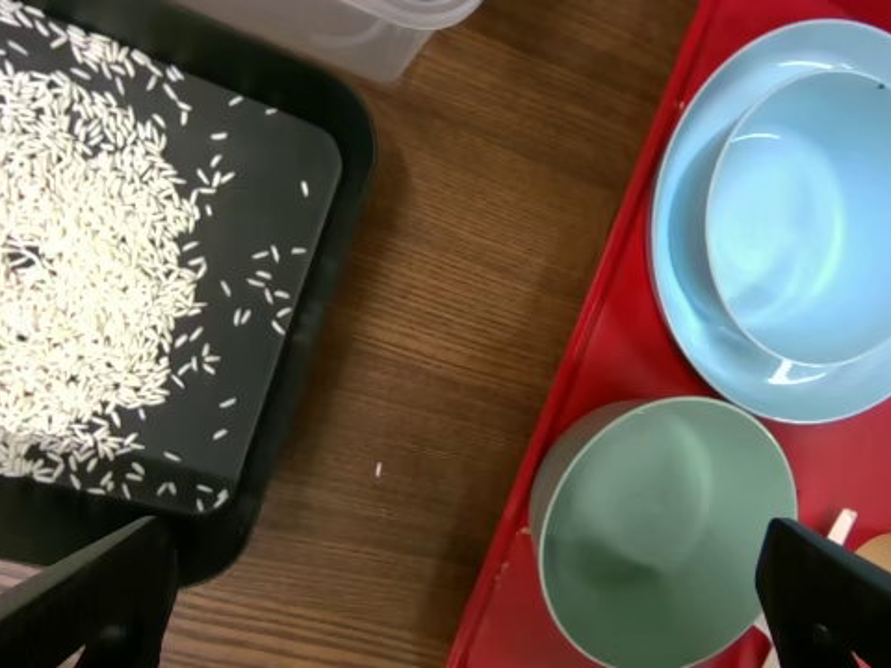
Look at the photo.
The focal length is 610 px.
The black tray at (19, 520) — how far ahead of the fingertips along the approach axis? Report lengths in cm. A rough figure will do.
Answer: Around 9 centimetres forward.
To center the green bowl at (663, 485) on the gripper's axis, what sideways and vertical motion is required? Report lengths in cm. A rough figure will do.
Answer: It's 9 centimetres right and 12 centimetres down in the gripper's frame.
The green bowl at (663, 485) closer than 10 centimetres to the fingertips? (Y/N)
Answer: N
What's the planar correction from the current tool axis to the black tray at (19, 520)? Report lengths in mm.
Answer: Aligning the claw with the black tray at (19, 520) in the gripper frame takes 160 millimetres left and 80 millimetres down.
